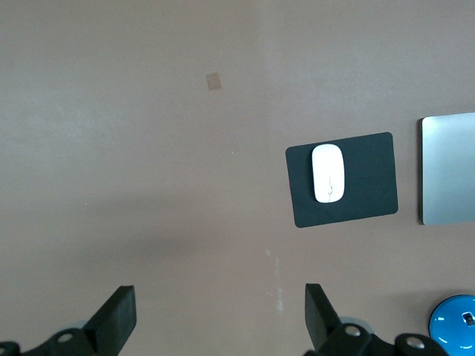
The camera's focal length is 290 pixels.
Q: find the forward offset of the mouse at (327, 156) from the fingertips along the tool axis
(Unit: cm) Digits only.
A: 38.8
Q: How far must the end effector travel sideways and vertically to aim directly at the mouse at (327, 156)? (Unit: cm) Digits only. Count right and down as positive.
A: [+17.6, -7.6]
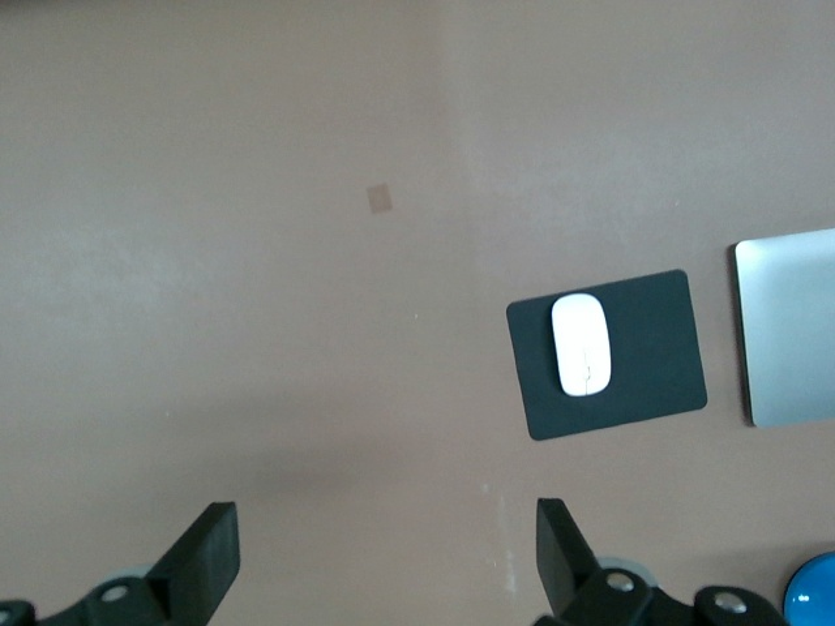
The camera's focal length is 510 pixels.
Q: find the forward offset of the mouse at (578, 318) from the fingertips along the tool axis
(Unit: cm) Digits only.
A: 40.0
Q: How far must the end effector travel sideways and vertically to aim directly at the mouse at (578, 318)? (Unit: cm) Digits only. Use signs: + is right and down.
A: [+18.4, -2.7]
